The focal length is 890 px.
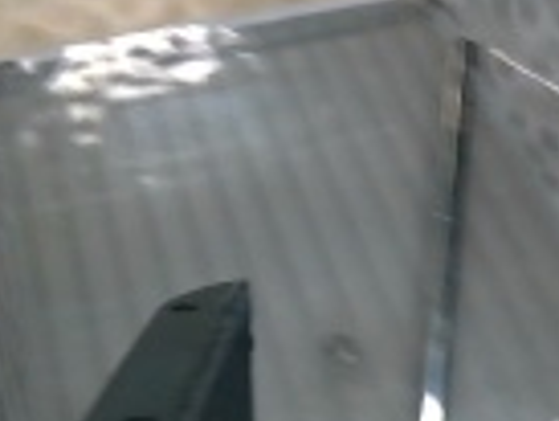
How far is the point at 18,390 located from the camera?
0.669ft

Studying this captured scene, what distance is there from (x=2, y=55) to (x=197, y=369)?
0.221 m

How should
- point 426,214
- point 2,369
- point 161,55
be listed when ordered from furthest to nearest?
1. point 161,55
2. point 426,214
3. point 2,369

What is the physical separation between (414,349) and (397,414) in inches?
0.74

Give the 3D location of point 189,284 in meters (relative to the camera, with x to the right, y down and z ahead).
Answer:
(-0.023, 0.019, 0.233)

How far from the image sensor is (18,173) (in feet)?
0.842

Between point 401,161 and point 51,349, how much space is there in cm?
10.9

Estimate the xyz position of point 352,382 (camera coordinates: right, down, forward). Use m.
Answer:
(0.018, 0.042, 0.213)

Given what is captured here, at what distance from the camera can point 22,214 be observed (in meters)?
0.247

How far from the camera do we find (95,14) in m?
0.285

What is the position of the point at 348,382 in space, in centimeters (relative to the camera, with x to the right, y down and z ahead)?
(1.7, 4.2, 21.3)

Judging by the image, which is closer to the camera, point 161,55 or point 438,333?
point 438,333

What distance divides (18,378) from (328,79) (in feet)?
0.426

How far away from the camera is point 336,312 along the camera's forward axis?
0.740 ft

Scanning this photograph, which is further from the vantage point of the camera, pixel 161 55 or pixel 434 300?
pixel 161 55

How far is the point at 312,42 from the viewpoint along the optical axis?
0.290 meters

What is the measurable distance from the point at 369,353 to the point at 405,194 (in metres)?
0.053

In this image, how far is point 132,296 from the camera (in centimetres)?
23.1

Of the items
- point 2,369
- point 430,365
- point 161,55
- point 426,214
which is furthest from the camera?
point 161,55

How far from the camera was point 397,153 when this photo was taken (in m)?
0.260

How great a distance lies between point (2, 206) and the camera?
0.249 meters

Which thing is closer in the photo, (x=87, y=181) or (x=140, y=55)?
(x=87, y=181)

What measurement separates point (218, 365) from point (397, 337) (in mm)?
140
